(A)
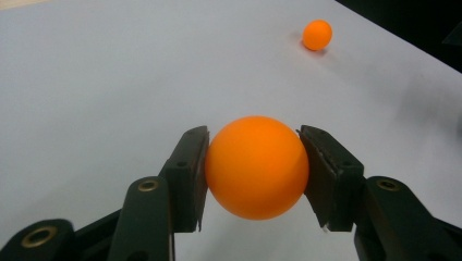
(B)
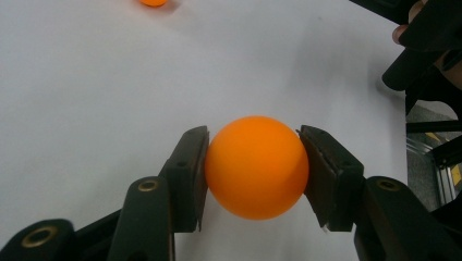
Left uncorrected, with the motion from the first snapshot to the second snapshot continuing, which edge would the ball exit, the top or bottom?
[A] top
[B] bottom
B
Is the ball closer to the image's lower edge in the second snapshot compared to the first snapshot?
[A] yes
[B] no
A
